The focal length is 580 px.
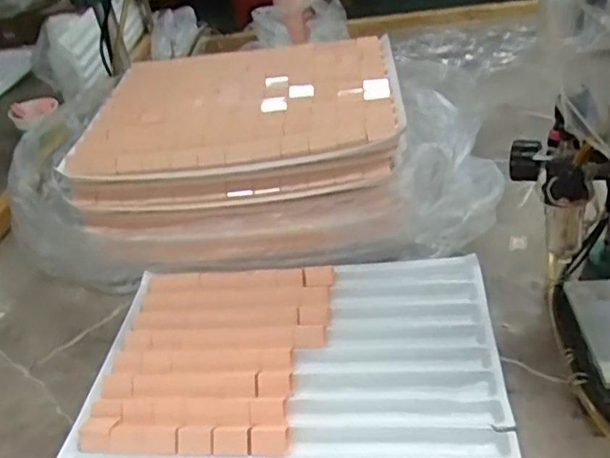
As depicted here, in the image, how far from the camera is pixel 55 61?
44.35 inches

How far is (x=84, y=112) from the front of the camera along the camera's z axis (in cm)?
79.5

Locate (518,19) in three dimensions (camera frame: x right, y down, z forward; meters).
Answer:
(0.388, -0.380, 1.056)

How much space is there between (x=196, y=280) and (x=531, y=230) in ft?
1.324

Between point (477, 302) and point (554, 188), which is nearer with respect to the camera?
point (554, 188)

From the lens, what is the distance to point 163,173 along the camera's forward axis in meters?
0.628

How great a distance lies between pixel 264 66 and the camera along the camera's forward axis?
0.749m

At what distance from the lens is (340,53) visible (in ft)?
2.497

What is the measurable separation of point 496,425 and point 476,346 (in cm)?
8.5

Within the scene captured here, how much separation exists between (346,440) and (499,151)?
50.3cm

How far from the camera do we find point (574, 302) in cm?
54.0

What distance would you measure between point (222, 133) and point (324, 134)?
0.407ft

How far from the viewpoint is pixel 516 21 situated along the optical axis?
1.070 metres

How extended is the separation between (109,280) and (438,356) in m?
0.404

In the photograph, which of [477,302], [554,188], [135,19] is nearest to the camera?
[554,188]

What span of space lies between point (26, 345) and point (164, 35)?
0.798 m

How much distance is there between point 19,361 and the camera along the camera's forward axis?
0.640 meters

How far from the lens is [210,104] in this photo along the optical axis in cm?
70.7

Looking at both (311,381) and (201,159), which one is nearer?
(311,381)

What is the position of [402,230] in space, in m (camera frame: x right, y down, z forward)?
(0.112, 0.002, 0.667)

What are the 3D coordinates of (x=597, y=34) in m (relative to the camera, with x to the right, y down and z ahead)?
(0.181, -0.120, 0.360)

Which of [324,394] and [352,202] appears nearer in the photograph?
[324,394]

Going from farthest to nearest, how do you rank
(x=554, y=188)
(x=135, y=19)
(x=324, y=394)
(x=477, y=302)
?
(x=135, y=19) → (x=477, y=302) → (x=324, y=394) → (x=554, y=188)
